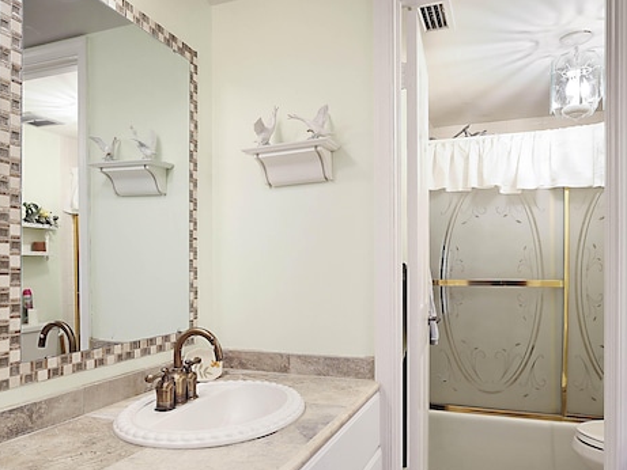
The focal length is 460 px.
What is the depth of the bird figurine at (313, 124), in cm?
159.8
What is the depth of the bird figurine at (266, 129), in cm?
164.5
